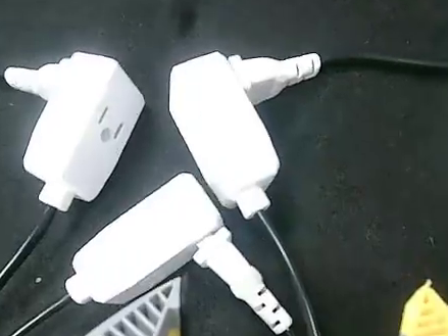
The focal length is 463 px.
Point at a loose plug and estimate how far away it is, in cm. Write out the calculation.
Position in the image: (244, 279)
Edges: (207, 240), (278, 334)
Size in the image = sqrt((278 - 207)^2 + (334 - 240)^2) = 118 px
Actual size ≈ 3.9 cm
Distance = focal length * actual size / size in the image = 463 * 3.9 / 118 = 15.3 cm
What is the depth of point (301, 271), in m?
0.165
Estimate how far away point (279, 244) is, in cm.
15.8
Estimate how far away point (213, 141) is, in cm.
15.7
